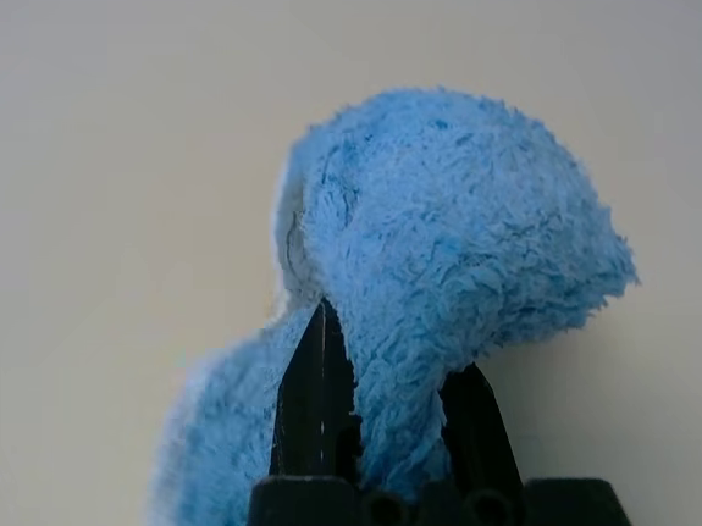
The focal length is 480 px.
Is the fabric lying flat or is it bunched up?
Bunched up and folded over
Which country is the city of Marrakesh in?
Marrakesh is in Morocco.
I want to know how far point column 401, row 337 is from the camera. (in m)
0.08 m or so.
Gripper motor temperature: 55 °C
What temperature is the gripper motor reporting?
55 °C
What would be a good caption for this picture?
Robot gripper with a fluffy blue cloth
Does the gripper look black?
Yes, the gripper's jaws are black.
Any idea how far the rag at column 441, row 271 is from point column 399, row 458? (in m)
That's roughly 0.03 m.
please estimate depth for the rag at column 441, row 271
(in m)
Close to 0.08 m.
